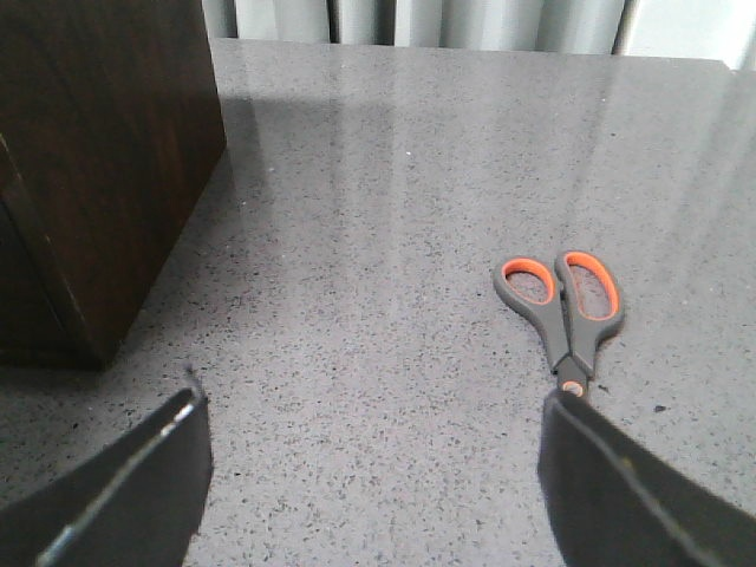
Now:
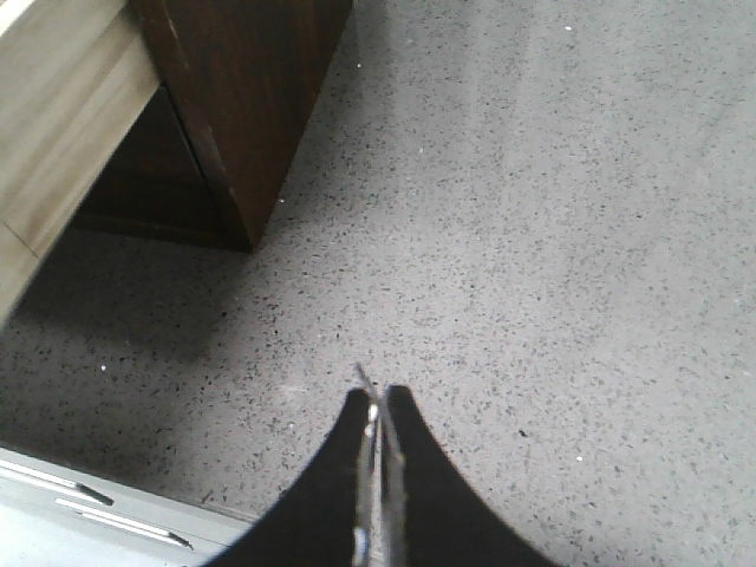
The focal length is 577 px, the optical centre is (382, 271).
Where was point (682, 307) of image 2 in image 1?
[522, 366]
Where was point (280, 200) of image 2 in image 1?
[142, 310]
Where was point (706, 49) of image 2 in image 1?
[522, 162]
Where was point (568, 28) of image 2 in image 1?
[408, 153]
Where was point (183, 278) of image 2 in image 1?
[33, 394]
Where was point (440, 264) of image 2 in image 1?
[302, 351]
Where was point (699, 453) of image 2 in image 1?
hidden
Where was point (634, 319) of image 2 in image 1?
[483, 381]
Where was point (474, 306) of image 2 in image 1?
[336, 387]
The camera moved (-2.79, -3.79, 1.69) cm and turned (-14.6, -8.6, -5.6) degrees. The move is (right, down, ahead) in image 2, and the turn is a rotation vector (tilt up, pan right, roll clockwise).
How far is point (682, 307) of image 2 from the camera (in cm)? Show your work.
Match in image 1: (522, 366)
Lens distortion: small
Corrected for the turn = (522, 366) rotated by (14.6, 8.6, 5.6) degrees = (613, 237)
Shift in y = 237 − 307 = -70 px
Pixels from centre = 237 − 271 = -34 px
Depth = (focal length × move down − pixels from centre × move ahead) / shift = (577 × (-3.79) − (-34) × 1.69) / (-70) = (-2186.83 − (-57.46)) / (-70) = -2129.37 / (-70) = 30.4 cm
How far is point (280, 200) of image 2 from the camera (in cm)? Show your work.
Match in image 1: (142, 310)
Lens distortion: small
Corrected for the turn = (142, 310) rotated by (14.6, 8.6, 5.6) degrees = (239, 144)
Shift in y = 144 − 200 = -56 px
Pixels from centre = 144 − 271 = -127 px
Depth = (focal length × move down − pixels from centre × move ahead) / shift = (577 × (-3.79) − (-127) × 1.69) / (-56) = (-2186.83 − (-214.63)) / (-56) = -1972.2 / (-56) = 35.2 cm
